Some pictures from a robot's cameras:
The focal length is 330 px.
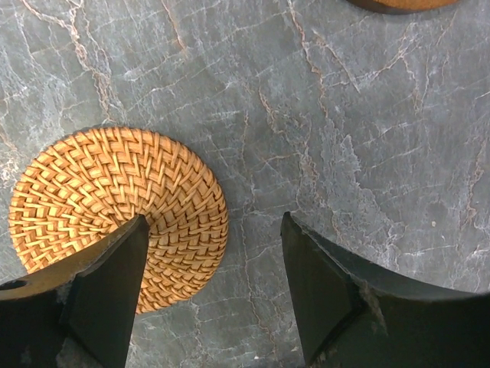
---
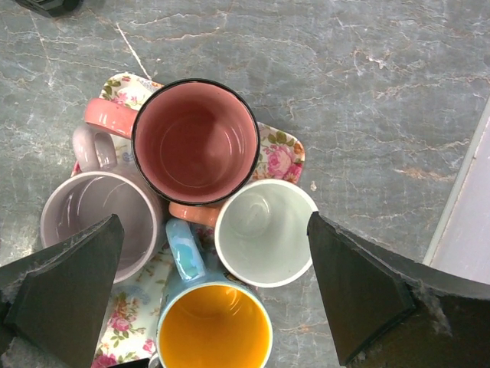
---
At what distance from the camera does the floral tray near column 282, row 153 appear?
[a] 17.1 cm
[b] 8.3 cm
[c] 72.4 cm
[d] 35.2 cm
d
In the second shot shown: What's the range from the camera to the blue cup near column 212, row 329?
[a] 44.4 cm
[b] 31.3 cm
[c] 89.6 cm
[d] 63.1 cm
b
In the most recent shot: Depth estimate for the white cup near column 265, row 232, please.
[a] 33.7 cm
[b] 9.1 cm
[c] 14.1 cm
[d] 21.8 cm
a
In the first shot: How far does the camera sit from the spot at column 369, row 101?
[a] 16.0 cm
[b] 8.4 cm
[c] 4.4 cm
a
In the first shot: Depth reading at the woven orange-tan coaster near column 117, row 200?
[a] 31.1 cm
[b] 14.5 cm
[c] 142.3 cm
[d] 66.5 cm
b
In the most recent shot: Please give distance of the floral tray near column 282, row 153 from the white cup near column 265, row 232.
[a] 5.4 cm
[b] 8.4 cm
b
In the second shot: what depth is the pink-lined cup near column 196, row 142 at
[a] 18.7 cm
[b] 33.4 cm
b
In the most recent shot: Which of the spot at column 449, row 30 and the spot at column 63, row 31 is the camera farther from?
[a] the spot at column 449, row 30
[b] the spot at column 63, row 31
a
